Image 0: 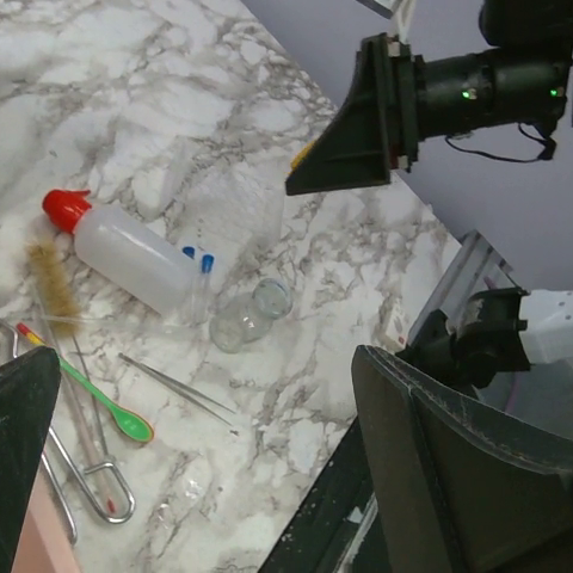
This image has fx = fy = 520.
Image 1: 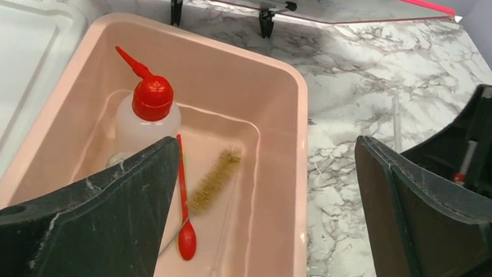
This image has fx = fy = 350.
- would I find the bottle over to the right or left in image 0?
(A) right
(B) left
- (B) left
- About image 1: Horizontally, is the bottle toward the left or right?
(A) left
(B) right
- (A) left
